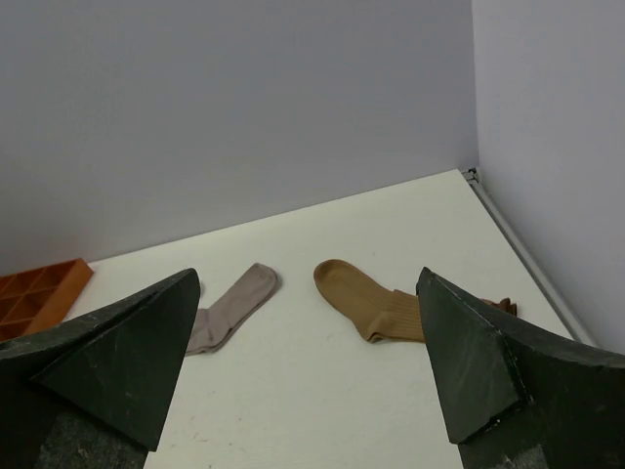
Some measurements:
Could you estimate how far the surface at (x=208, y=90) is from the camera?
0.678m
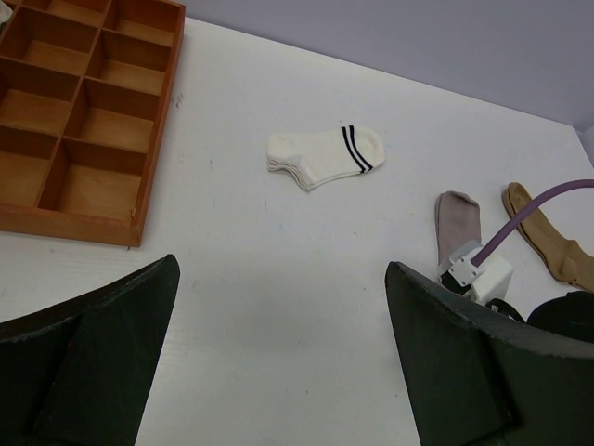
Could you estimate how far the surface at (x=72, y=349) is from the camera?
0.080m
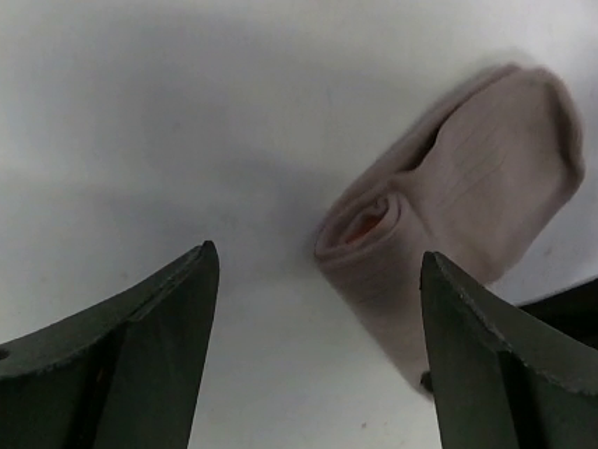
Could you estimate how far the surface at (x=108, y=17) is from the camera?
0.146m
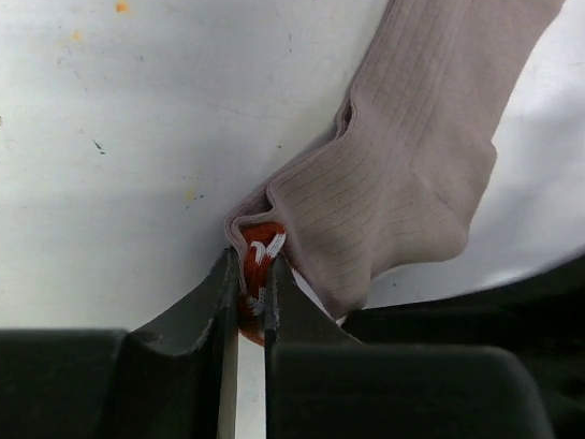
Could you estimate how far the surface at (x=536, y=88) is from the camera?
0.198m
